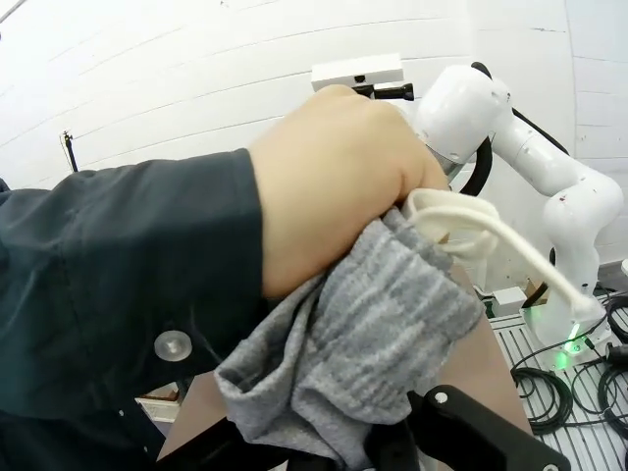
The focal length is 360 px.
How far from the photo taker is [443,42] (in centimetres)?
145.2

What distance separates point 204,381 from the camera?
0.628 m

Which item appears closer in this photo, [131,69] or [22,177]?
[131,69]

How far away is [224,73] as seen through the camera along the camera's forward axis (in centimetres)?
157.7

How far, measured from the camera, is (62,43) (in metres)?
1.481

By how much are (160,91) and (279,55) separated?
2.122 ft

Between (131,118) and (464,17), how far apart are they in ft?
5.907

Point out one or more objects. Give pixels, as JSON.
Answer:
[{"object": "white drawstring", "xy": [471, 221]}]

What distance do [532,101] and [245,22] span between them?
147.2 centimetres

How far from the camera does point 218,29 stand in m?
1.485

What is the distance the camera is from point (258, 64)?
1557mm

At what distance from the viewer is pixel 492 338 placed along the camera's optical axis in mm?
600

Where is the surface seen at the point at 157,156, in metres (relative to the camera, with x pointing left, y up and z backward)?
(0.840, 0.451, -1.760)

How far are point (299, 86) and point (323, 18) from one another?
362 mm

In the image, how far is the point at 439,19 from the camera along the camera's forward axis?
1406mm

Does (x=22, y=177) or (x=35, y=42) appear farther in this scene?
(x=22, y=177)

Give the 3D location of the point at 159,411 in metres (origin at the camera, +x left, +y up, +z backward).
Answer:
(0.731, -0.817, -1.448)
